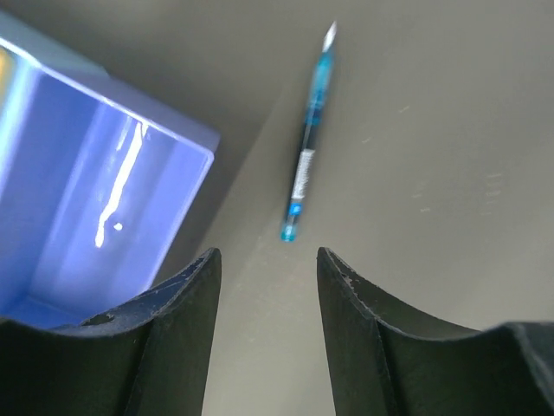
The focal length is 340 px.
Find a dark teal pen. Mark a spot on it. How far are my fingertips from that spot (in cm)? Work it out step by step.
Where the fingertips would meet: at (268, 257), depth ≈ 14.9 cm
Dark teal pen: at (324, 68), depth ≈ 19.5 cm
Ahead = object depth - fingertip depth = 19.5 - 14.9 = 4.6 cm
Right of the fingertips ≈ 3.1 cm
Down from the fingertips ≈ -10.2 cm
Distance = √(ahead² + right² + down²) = √(4.6² + 3.1² + (-10.2)²) = 11.6 cm
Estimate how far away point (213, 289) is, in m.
0.127
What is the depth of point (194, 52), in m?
0.193
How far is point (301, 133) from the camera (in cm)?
20.9
